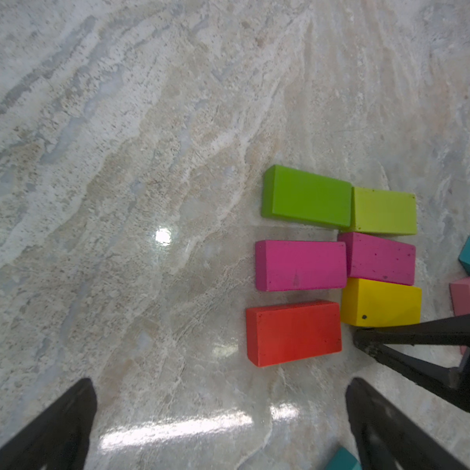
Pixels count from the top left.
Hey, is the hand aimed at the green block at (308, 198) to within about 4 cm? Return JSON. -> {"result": false}
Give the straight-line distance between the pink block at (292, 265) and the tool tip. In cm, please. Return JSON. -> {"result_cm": 8.6}
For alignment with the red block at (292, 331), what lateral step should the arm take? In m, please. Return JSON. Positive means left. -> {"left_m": -0.042}
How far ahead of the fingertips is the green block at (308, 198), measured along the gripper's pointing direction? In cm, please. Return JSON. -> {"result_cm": 9.8}
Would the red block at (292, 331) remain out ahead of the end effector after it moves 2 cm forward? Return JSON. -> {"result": true}
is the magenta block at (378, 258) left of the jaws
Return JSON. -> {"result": false}
